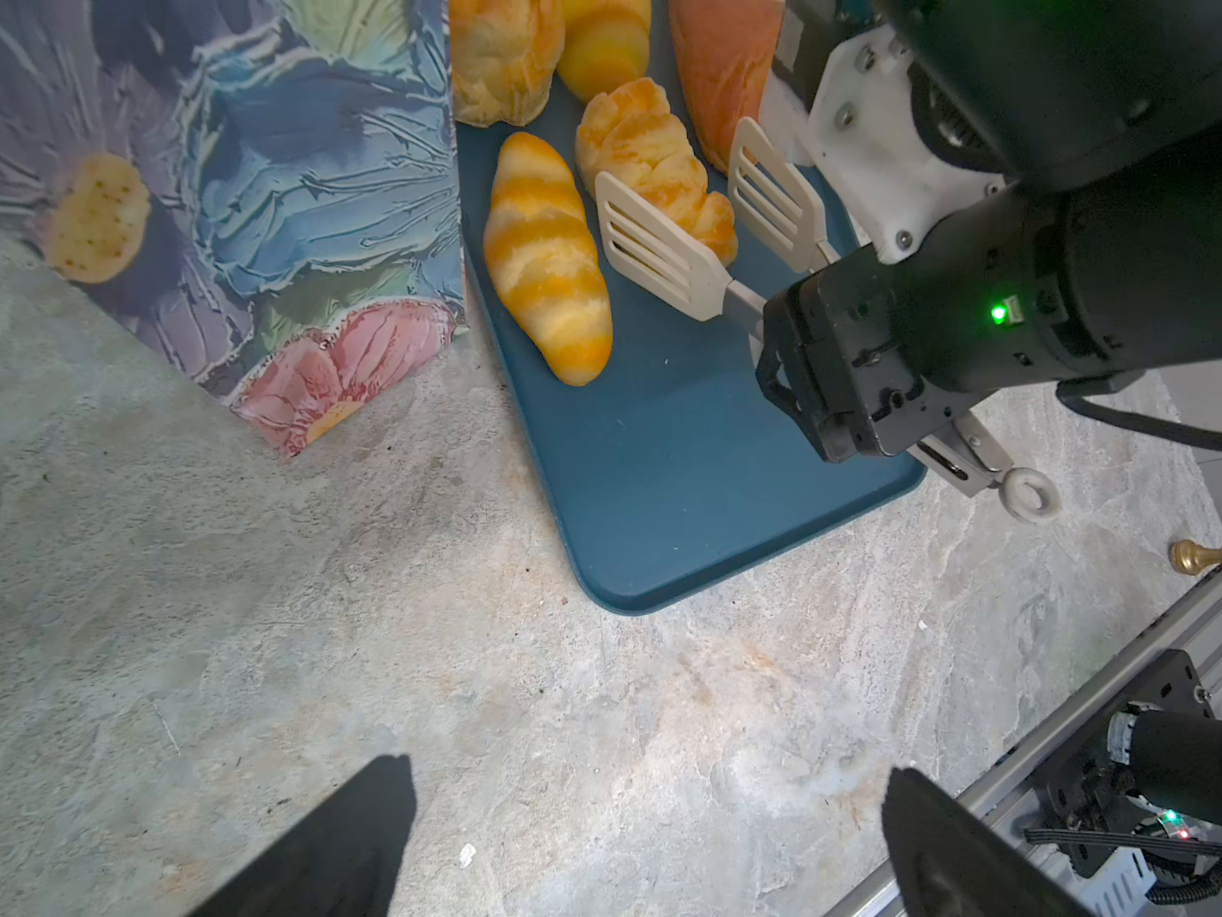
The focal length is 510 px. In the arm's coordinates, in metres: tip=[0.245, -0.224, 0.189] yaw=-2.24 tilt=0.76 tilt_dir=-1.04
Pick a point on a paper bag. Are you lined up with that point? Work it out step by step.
Paper bag: pixel (260, 199)
Going straight down, the gripper lands at: (525, 676)
Gap right in the picture ≈ -0.094 m
Gap up in the picture ≈ 0.131 m
Picture right, in the arm's axes = (cos(yaw), sin(yaw)) = (cos(-2.24), sin(-2.24)) = (-0.620, -0.784)
Picture up, in the arm's axes = (-sin(yaw), cos(yaw)) = (0.784, -0.620)
Move = gap right · picture right + gap up · picture up = -0.094 · (-0.620, -0.784) + 0.131 · (0.784, -0.620) = (0.161, -0.008) m
Goal = tip + move = (0.245, -0.224) + (0.161, -0.008) = (0.406, -0.232) m
Length of the move = √(0.161² + (-0.008)²) = 0.161 m
Lined up (within 0.02 m)? 0.161 ≥ 0.02, so no
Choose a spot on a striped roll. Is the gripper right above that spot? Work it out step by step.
Striped roll: pixel (550, 254)
Going straight down, the gripper lands at: (525, 676)
Gap right in the picture ≈ -0.004 m
Gap up in the picture ≈ 0.195 m
Picture right, in the arm's axes = (cos(yaw), sin(yaw)) = (cos(-2.24), sin(-2.24)) = (-0.620, -0.784)
Picture up, in the arm's axes = (-sin(yaw), cos(yaw)) = (0.784, -0.620)
Move = gap right · picture right + gap up · picture up = -0.004 · (-0.620, -0.784) + 0.195 · (0.784, -0.620) = (0.155, -0.118) m
Goal = tip + move = (0.245, -0.224) + (0.155, -0.118) = (0.400, -0.342) m
Length of the move = √(0.155² + (-0.118)²) = 0.195 m
Lined up (within 0.02 m)? 0.195 ≥ 0.02, so no
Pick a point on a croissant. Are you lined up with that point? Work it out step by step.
Croissant: pixel (657, 159)
Going straight down, the gripper lands at: (525, 676)
Gap right in the picture ≈ 0.050 m
Gap up in the picture ≈ 0.256 m
Picture right, in the arm's axes = (cos(yaw), sin(yaw)) = (cos(-2.24), sin(-2.24)) = (-0.620, -0.784)
Picture up, in the arm's axes = (-sin(yaw), cos(yaw)) = (0.784, -0.620)
Move = gap right · picture right + gap up · picture up = 0.050 · (-0.620, -0.784) + 0.256 · (0.784, -0.620) = (0.170, -0.198) m
Goal = tip + move = (0.245, -0.224) + (0.170, -0.198) = (0.415, -0.422) m
Length of the move = √(0.170² + (-0.198)²) = 0.261 m
Lined up (within 0.02 m)? 0.261 ≥ 0.02, so no
